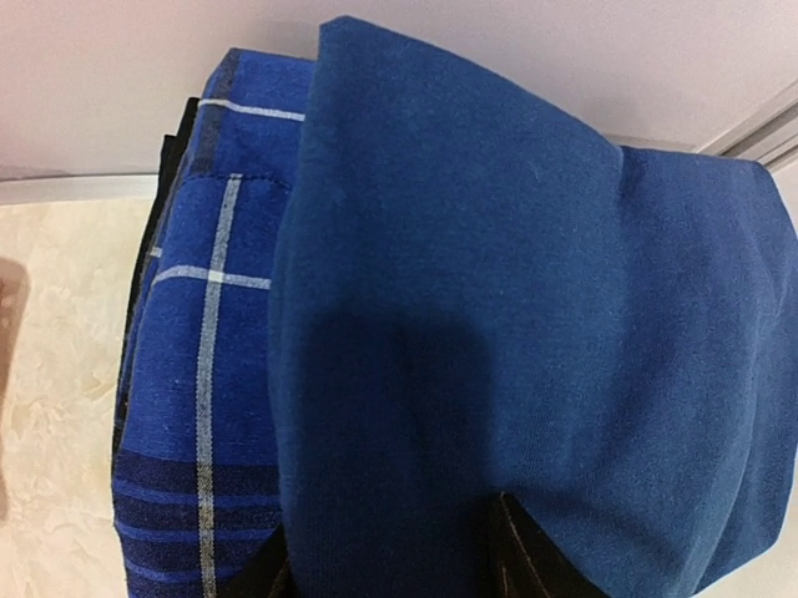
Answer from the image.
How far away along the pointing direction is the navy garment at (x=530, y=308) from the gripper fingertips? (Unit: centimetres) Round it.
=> 3 cm
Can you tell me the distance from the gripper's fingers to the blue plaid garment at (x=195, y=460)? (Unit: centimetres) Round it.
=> 5 cm
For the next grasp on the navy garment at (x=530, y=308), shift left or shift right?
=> right
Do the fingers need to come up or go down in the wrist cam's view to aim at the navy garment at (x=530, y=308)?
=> up
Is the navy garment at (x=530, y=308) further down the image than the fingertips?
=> no
